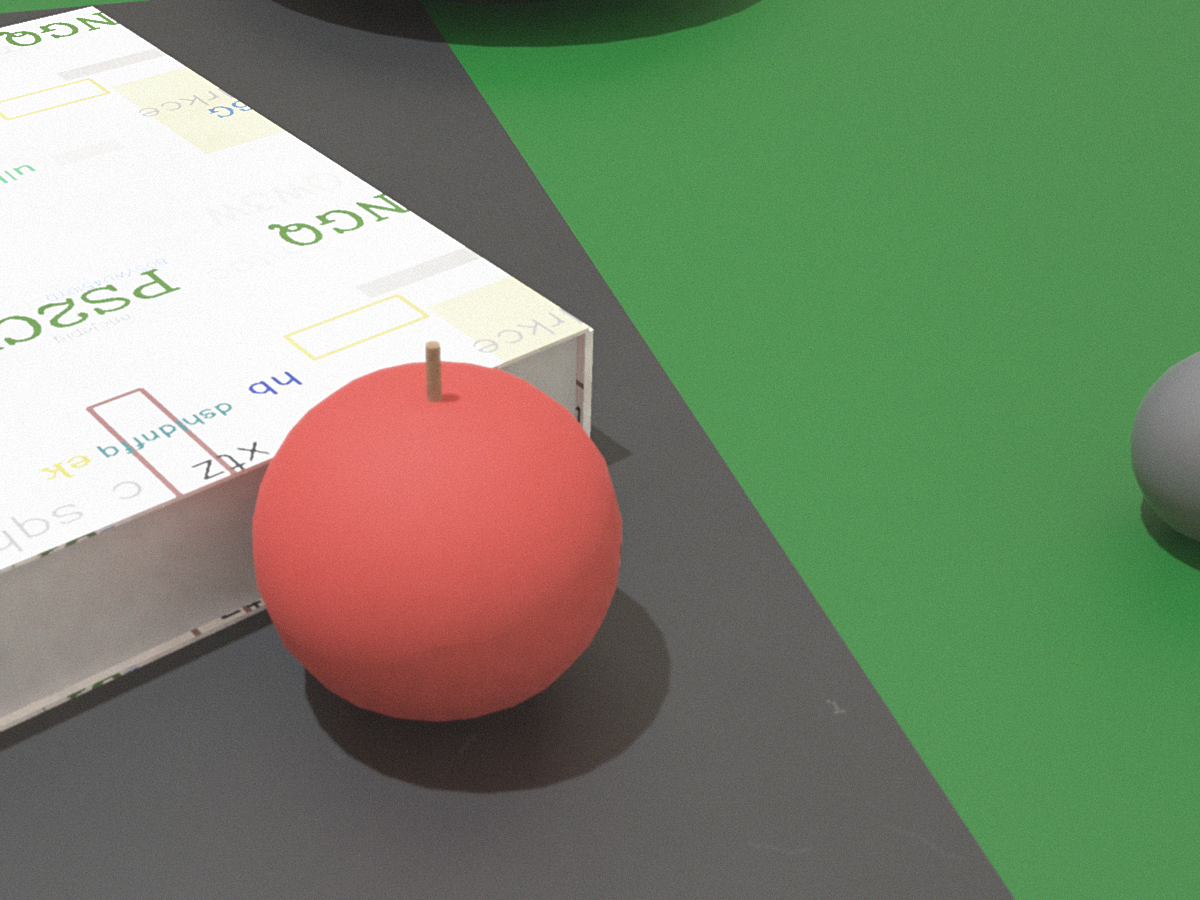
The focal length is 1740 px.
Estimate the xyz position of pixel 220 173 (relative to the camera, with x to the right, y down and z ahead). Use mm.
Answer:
(-86, -63, 397)

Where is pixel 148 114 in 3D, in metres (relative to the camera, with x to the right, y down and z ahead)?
(-0.109, -0.081, 0.421)

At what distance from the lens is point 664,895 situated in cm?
27.1

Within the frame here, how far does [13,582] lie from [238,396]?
5.7cm

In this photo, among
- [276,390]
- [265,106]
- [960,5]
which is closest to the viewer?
[276,390]

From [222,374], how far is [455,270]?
0.059 meters

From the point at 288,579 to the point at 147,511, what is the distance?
0.035m

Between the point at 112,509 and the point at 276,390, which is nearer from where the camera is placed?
the point at 112,509

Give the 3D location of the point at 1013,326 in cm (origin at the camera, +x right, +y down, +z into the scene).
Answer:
(9.9, -2.9, 41.5)

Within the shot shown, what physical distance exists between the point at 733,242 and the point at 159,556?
19.4cm

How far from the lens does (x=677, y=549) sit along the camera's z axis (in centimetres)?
34.1

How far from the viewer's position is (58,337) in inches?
13.28

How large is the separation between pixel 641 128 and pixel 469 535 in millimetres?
259

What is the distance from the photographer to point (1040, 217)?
0.462 metres

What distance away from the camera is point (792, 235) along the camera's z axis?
450 millimetres

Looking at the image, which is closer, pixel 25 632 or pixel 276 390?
pixel 25 632

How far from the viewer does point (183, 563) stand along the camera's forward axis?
1.009 ft

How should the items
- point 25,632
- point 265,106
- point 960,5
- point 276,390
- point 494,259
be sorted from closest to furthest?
point 25,632 → point 276,390 → point 494,259 → point 265,106 → point 960,5

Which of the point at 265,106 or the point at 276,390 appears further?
the point at 265,106

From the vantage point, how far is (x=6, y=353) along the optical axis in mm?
332

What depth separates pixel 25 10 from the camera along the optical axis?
0.560 m

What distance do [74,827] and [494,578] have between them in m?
0.080

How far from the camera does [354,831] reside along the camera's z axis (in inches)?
11.00
